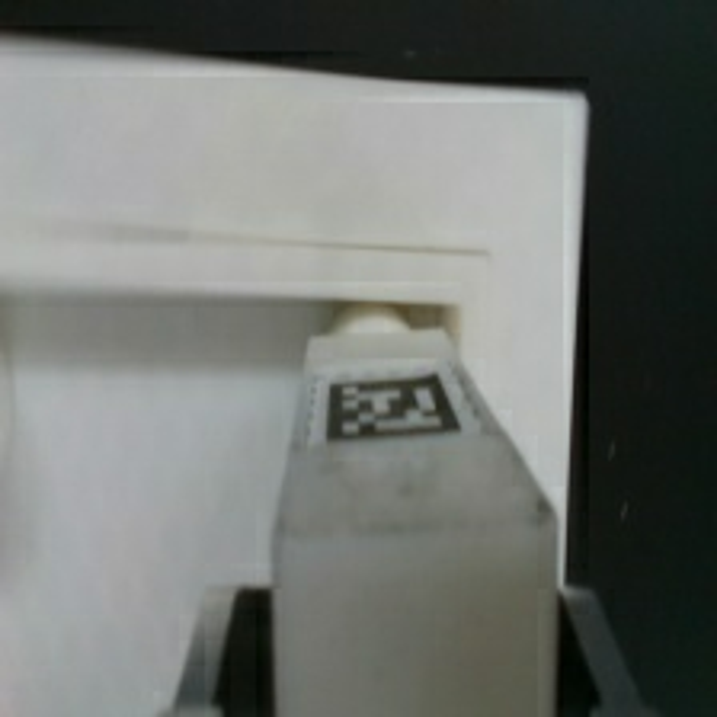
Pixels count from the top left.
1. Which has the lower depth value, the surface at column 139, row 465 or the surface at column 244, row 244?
The surface at column 244, row 244.
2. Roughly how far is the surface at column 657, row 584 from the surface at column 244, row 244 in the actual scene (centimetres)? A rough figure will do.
14 centimetres.
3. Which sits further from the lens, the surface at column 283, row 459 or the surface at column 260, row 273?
The surface at column 283, row 459.
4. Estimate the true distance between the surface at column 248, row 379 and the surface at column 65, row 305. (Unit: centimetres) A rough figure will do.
5 centimetres.
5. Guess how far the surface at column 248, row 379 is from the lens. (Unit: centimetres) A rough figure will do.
14 centimetres.
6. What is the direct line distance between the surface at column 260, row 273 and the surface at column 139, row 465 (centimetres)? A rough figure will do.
6 centimetres.
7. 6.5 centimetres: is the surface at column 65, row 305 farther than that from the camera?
Yes.
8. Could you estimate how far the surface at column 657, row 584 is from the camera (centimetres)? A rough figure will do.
16 centimetres.
